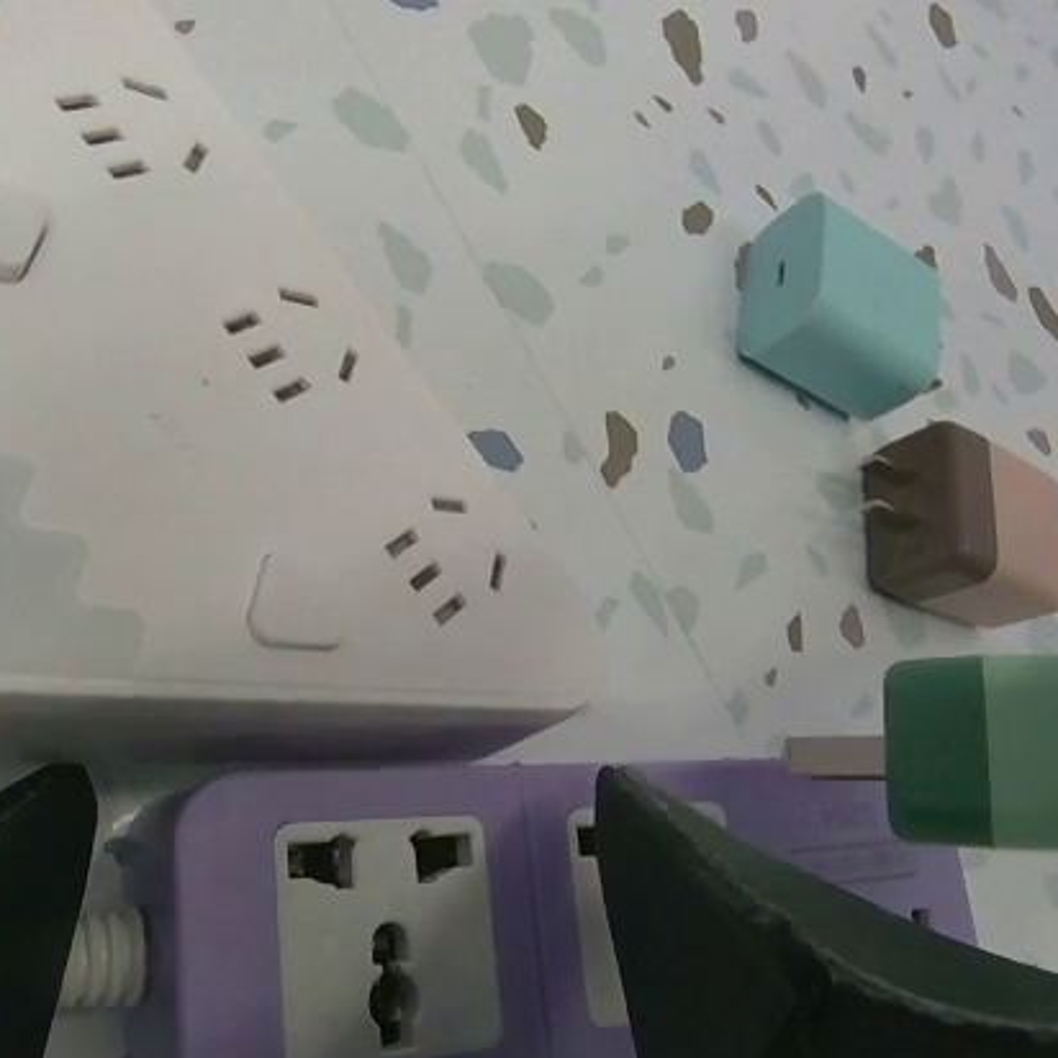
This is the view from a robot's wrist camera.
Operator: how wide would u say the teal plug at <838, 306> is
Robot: 0.055 meters
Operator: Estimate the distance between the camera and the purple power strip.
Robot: 0.120 meters
